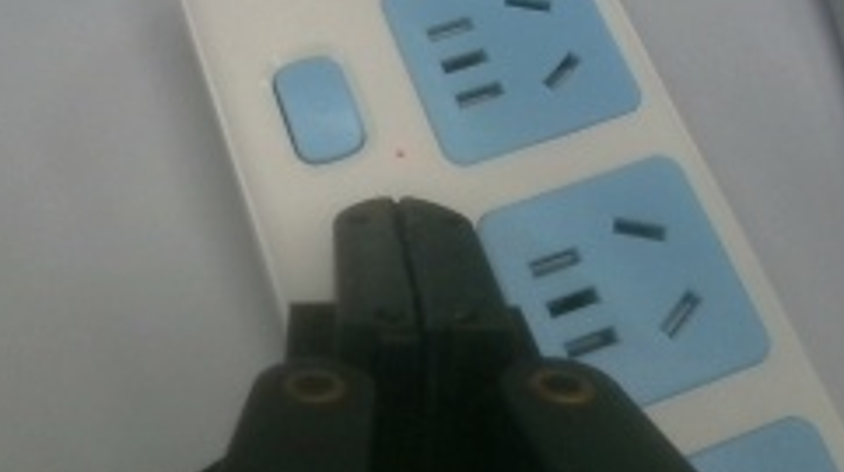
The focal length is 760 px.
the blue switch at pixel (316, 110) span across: 1cm
